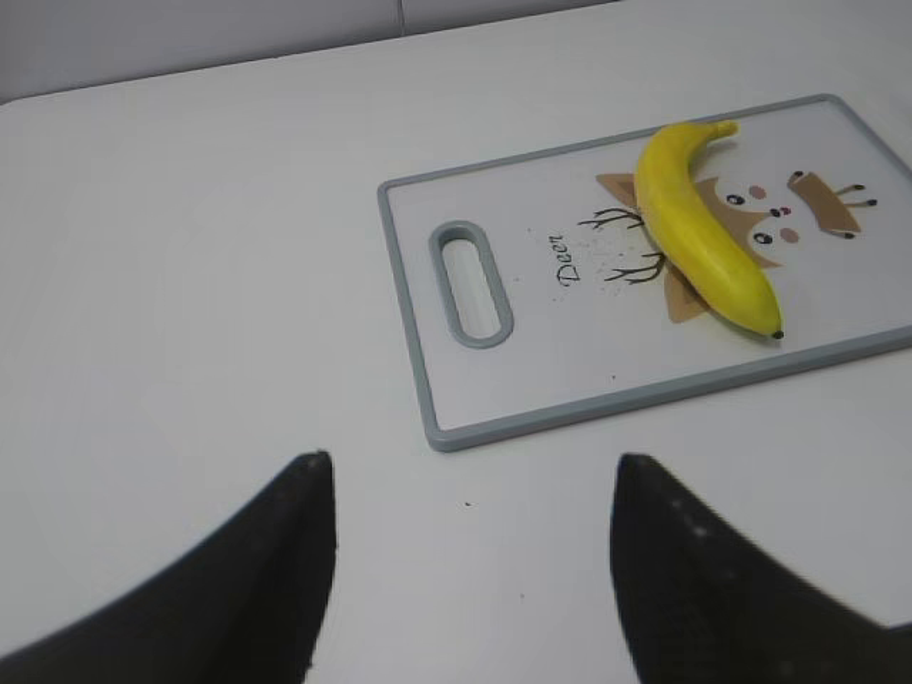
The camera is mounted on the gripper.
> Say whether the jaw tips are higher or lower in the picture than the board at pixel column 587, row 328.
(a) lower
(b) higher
(a) lower
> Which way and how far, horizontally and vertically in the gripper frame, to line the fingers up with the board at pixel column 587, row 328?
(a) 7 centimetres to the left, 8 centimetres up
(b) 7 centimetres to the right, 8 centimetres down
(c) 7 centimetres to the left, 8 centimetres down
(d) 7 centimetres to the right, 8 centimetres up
(b) 7 centimetres to the right, 8 centimetres down
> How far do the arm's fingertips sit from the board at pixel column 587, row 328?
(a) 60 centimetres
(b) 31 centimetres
(b) 31 centimetres
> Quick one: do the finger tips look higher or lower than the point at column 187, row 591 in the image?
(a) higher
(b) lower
(a) higher
